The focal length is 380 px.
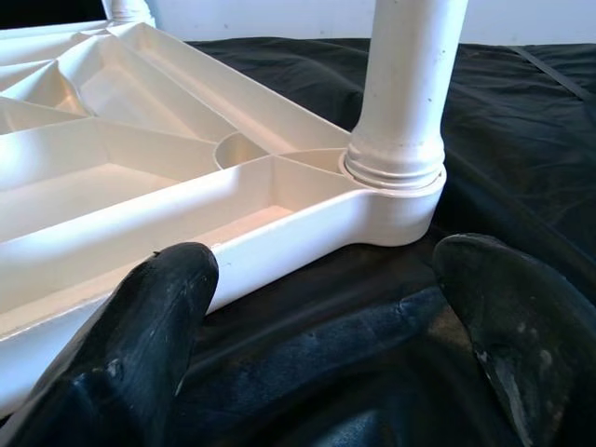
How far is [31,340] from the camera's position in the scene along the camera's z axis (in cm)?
10.0

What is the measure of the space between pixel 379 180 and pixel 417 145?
20 millimetres

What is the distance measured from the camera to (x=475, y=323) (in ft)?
0.259

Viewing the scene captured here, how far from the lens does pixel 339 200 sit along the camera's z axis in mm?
145

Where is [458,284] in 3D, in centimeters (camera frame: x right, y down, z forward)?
(3.7, 1.5, 8.7)

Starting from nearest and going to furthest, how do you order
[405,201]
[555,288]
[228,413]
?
[555,288]
[228,413]
[405,201]

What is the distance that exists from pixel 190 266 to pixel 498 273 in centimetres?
6.4

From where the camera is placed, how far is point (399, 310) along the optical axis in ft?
0.453

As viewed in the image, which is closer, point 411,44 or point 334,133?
point 411,44

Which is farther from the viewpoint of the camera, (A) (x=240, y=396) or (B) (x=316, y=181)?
(B) (x=316, y=181)

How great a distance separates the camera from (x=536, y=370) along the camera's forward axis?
6.3 cm

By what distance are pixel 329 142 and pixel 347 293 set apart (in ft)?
0.296

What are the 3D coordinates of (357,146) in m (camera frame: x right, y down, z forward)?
(0.026, -0.031, 0.162)

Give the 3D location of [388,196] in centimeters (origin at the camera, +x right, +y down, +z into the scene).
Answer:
(3.7, -0.9, 15.3)

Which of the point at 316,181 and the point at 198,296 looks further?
the point at 316,181

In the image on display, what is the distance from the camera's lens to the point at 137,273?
74mm

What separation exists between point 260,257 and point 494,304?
81mm

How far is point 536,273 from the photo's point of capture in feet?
0.230

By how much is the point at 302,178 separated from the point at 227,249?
67 mm

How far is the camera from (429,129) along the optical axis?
0.149 meters

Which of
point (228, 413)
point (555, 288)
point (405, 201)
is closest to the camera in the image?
point (555, 288)

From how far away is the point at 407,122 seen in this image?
14.6 cm

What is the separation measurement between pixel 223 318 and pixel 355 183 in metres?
0.076
